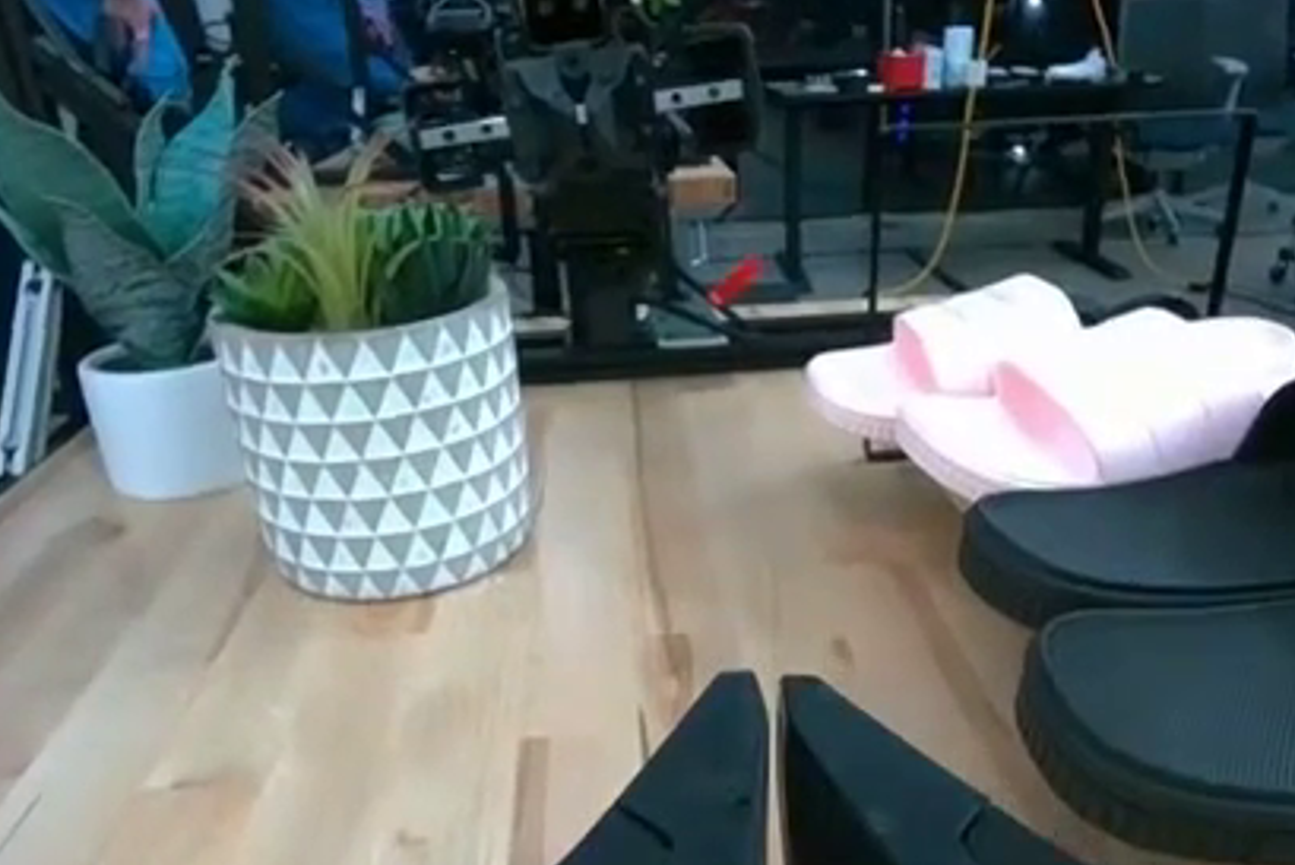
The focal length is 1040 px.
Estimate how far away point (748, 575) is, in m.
0.480
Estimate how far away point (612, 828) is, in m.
0.071
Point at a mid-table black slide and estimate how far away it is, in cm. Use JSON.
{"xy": [1280, 524], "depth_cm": 34.6}
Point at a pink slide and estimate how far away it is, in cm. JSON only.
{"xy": [1011, 318], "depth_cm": 49.0}
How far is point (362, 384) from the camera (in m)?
0.421
